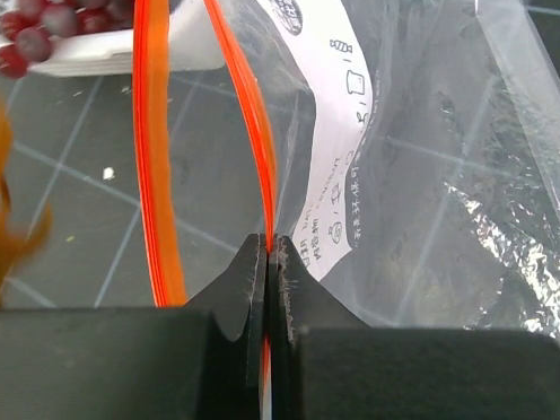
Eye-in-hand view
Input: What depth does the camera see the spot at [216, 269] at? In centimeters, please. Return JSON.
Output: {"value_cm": 31.8}
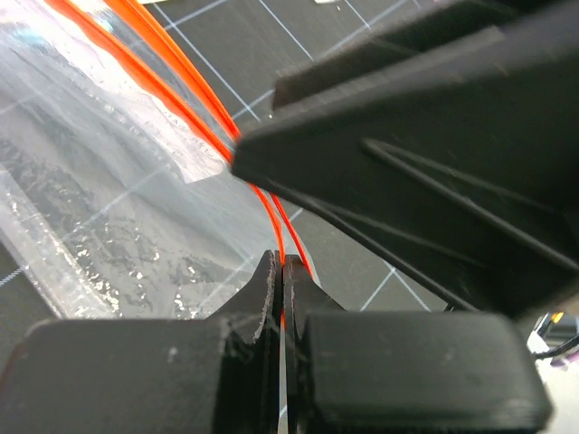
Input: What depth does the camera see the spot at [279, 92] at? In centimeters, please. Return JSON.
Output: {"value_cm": 11.8}
